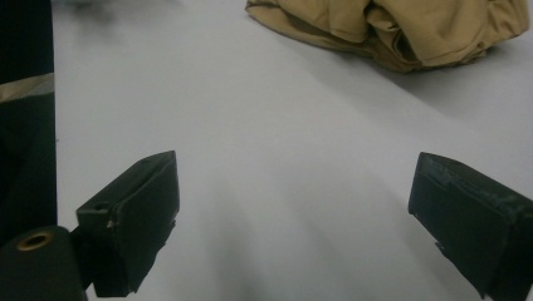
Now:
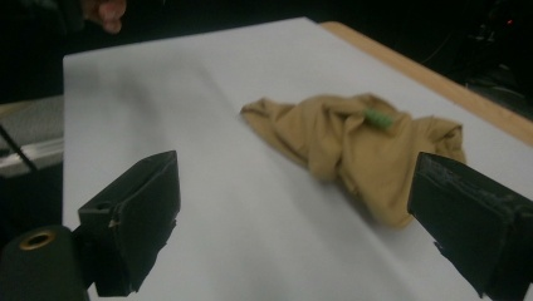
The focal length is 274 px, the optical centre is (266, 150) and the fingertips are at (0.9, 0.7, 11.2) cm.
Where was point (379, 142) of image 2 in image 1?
out of view
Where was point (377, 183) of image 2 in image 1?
[421, 10]
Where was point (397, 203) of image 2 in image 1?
[449, 34]
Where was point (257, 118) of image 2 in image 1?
[265, 10]
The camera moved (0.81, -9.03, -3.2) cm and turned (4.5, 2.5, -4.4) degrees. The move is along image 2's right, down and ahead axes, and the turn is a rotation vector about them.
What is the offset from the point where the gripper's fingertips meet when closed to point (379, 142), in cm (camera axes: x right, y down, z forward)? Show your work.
Same point in image 1: out of view, so can't triangulate
Estimated depth ≈ 22.9 cm
Right of the camera = (x − centre x) × depth / focal length = (379 − 266) × 22.9 / 274 = 9.4 cm
Down from the camera = (y − centre y) × depth / focal length = (142 − 150) × 22.9 / 274 = -0.7 cm
Offset = (right, down, depth) − fingertips = (9.4, -0.7, 22.9) − (0.9, 0.7, 11.2) = (8.5, -1.4, 11.7) cm
Between the fingers? no
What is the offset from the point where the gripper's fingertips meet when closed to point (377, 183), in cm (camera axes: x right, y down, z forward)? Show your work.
Same point in image 1: (421, 10)
Lens distortion: small
Without the rotation = (421, 10) rotated by (-4.5, -2.5, 4.4) degrees = (410, 50)
Parallax in y = 50 − 183 = -133 px
Pixels from centre = 50 − 150 = -100 px
Depth = (focal length × move down − pixels from centre × move ahead) / parallax = (274 × (-9.03) − (-100) × (-3.2)) / (-133) = (-2474.22 − 320) / (-133) = -2794.22 / (-133) = 21.0 cm
Right of the camera = (x − centre x) × depth / focal length = (377 − 266) × 21.0 / 274 = 8.5 cm
Down from the camera = (y − centre y) × depth / focal length = (183 − 150) × 21.0 / 274 = 2.5 cm
Offset = (right, down, depth) − fingertips = (8.5, 2.5, 21.0) − (0.9, 0.7, 11.2) = (7.6, 1.8, 9.8) cm
Between the fingers? no
